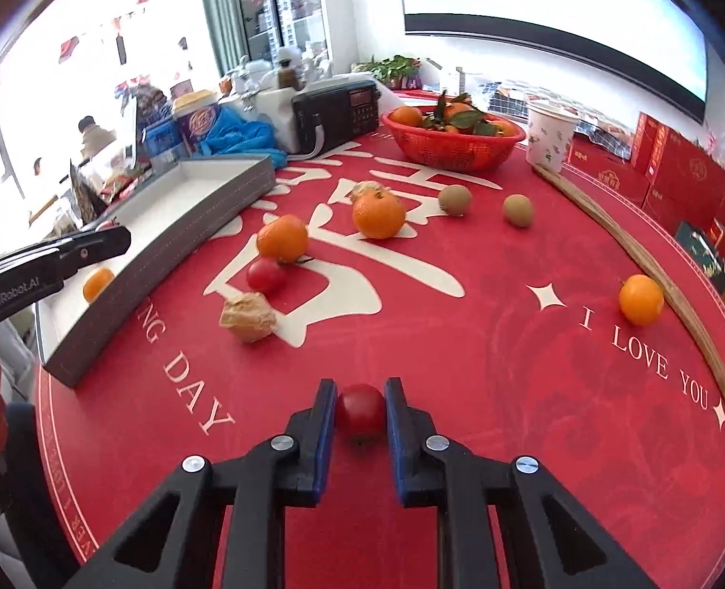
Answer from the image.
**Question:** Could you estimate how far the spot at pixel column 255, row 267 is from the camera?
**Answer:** It's roughly 6.7 inches from the lens.

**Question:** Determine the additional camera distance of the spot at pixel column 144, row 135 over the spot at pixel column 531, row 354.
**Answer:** Approximately 6.3 inches.

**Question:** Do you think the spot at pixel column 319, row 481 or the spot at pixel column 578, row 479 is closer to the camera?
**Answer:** The spot at pixel column 319, row 481 sits closer.

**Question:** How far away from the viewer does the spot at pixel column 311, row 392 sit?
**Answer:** The camera is 5.2 inches from the spot at pixel column 311, row 392.

